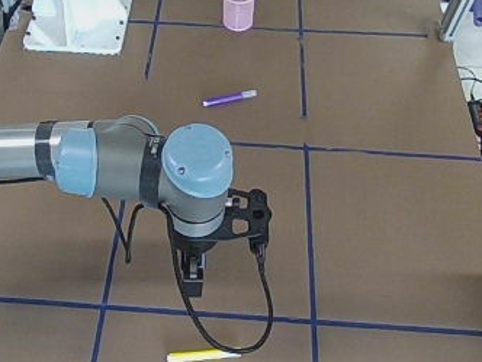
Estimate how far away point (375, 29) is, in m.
1.470
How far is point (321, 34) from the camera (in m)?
1.463
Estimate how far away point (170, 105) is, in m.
1.313
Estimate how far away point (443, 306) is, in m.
1.027
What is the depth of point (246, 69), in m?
1.386
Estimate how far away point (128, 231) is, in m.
1.107
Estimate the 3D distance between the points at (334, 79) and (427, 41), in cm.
30.4
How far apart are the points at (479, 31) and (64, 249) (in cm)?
135.7
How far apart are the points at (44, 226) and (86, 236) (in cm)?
9.4
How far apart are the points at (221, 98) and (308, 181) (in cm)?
30.4
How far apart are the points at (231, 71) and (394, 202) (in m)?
0.514
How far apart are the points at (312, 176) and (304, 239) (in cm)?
15.7
